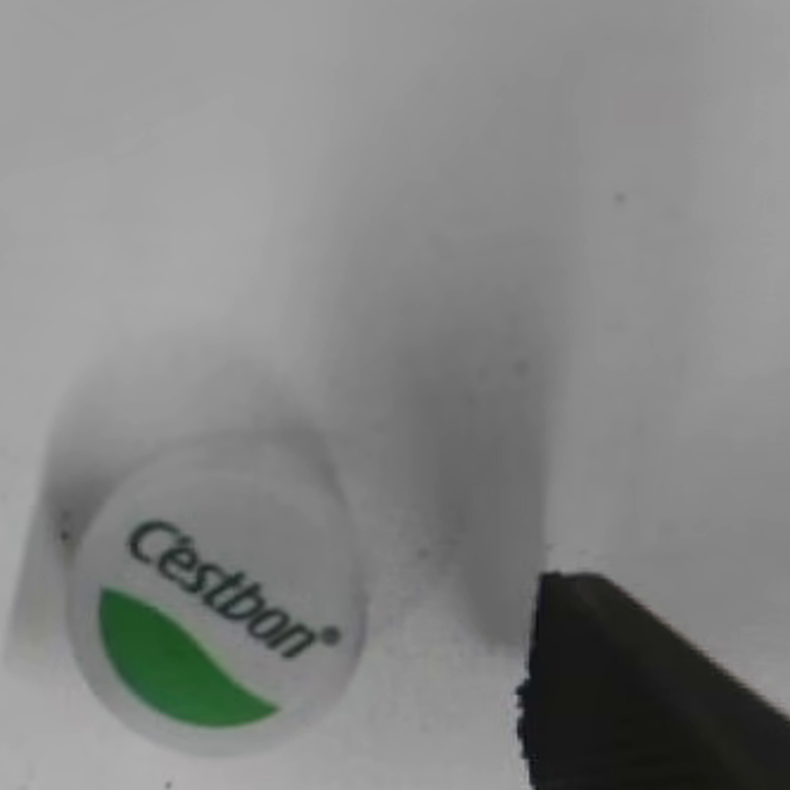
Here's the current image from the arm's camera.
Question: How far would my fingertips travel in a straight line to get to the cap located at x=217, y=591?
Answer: Around 1.4 centimetres.

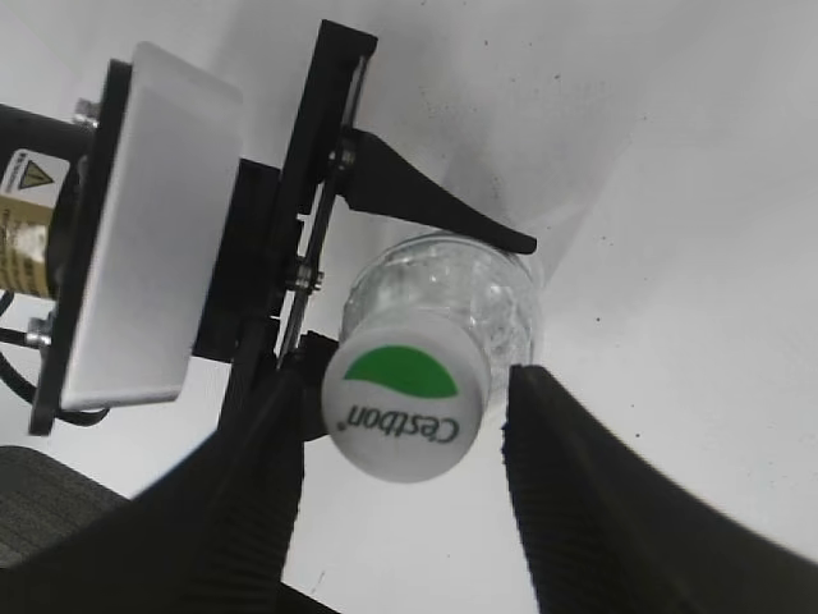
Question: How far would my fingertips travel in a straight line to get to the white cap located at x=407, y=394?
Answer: Around 0.6 centimetres.

